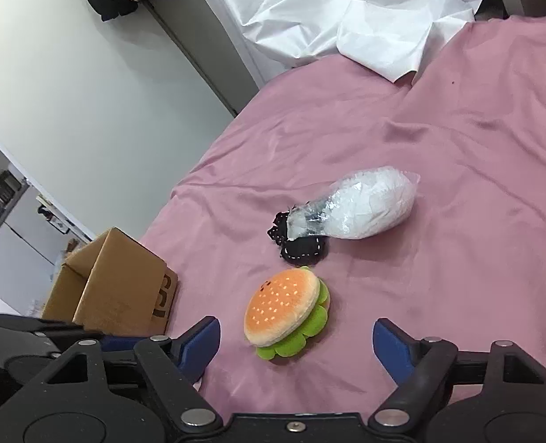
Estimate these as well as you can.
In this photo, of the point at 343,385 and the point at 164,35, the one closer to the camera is the point at 343,385.
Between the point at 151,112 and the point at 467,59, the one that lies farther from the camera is the point at 151,112.
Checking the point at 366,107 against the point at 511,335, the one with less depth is the point at 511,335.
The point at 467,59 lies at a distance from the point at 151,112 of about 55.3 inches.
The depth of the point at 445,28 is 13.6 inches.
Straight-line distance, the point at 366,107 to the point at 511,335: 12.0 inches.
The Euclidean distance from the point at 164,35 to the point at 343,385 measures 67.2 inches.
